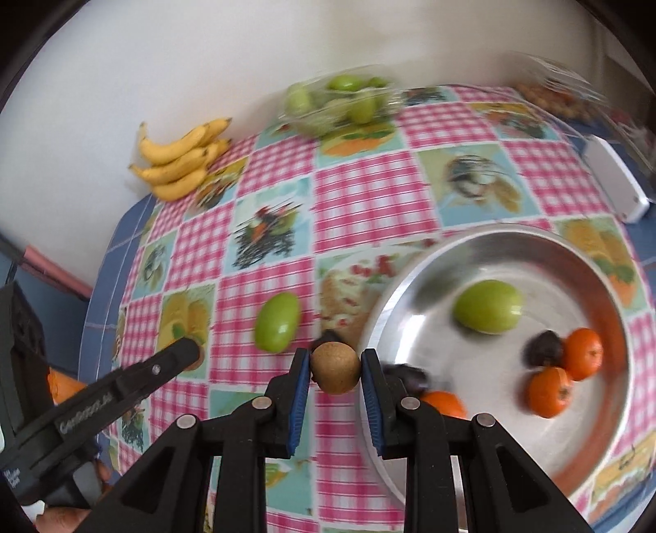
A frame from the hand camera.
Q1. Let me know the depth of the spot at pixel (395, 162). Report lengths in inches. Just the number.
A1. 10.3

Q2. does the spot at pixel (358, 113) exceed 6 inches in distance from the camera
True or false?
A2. True.

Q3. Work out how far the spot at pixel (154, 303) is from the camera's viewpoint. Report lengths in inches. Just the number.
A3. 12.5

